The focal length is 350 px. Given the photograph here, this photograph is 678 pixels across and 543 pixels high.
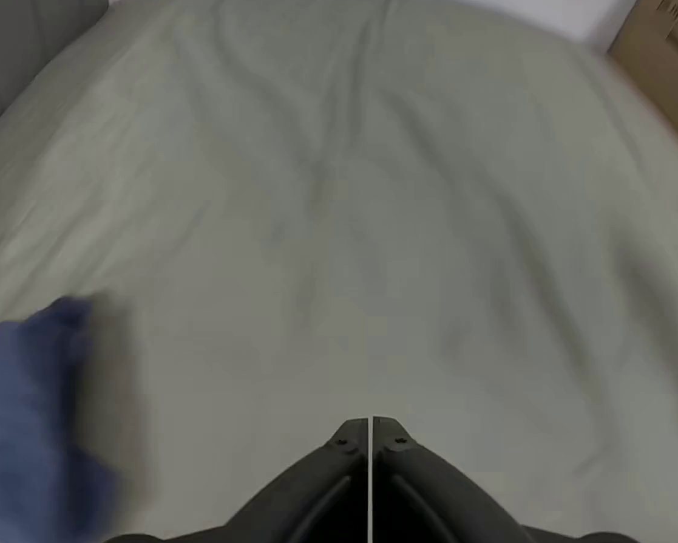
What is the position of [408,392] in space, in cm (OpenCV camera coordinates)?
(4.4, 7.8, 21.0)

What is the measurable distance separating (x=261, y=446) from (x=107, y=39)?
0.64 metres

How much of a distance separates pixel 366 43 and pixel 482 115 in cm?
20.1

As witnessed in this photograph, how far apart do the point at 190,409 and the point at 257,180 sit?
0.18 m

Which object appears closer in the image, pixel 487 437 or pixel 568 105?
pixel 487 437

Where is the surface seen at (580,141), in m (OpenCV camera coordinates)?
(0.343, -0.191, 0.393)

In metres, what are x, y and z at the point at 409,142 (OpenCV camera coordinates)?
(0.069, -0.129, 0.325)

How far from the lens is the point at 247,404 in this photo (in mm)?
196

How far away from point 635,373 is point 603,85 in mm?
704

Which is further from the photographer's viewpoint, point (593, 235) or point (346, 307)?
point (593, 235)

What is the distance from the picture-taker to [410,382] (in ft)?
0.70

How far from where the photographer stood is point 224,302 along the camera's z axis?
0.23 meters

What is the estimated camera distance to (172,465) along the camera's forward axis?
0.17 metres

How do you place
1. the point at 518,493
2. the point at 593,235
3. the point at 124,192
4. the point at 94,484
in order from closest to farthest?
the point at 94,484 → the point at 518,493 → the point at 124,192 → the point at 593,235

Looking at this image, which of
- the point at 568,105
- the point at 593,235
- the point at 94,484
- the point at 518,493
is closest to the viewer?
the point at 94,484

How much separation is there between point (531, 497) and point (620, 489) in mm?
98

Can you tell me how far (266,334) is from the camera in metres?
0.22

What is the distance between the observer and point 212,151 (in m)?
0.29

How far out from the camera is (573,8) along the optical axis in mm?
677

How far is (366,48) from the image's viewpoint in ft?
1.38

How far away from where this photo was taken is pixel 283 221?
262 millimetres

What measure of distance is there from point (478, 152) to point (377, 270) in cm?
19.4
